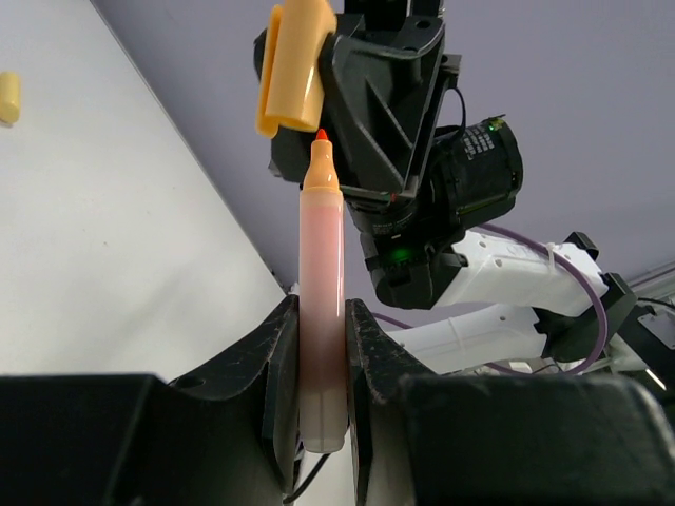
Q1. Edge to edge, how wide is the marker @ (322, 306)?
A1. Approximately 13 mm

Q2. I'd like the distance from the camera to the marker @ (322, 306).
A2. Approximately 124 mm

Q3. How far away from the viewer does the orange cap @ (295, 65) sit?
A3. Approximately 127 mm

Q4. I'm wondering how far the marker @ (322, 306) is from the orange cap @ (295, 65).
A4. Approximately 74 mm

